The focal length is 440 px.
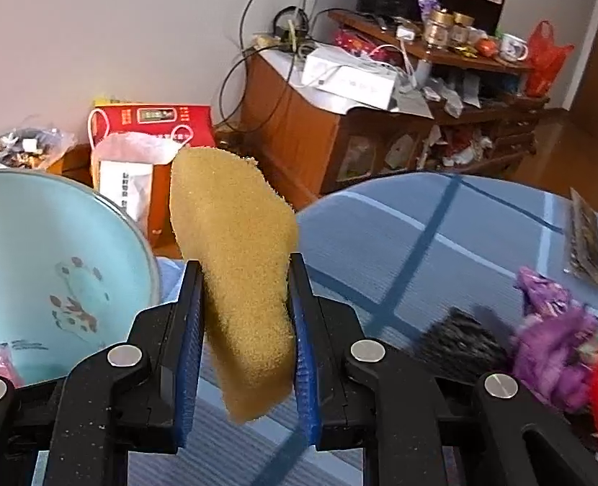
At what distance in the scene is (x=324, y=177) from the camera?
1280mm

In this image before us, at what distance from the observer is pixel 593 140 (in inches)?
125.01

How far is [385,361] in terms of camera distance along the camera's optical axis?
80 mm

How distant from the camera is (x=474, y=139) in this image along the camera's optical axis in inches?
67.07

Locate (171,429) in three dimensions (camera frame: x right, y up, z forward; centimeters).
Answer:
(-2.0, -3.2, 6.7)

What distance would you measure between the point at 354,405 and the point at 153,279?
0.668ft

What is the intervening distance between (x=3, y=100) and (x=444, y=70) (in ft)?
4.789

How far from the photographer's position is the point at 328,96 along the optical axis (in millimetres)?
1131

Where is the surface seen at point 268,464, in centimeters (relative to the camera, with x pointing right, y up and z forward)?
(-1.0, -9.5, 17.3)

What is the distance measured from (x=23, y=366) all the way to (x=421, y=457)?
17.34 inches

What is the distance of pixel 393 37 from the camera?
1290 mm

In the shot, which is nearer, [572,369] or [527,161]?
[572,369]

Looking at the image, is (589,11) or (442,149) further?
(589,11)

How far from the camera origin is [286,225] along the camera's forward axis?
0.126 m

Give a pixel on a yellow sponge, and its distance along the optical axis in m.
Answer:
(236,250), 0.114 m

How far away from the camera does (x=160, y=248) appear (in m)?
1.144

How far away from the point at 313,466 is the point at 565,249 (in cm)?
33.0

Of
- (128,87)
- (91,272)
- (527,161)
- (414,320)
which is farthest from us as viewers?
(527,161)
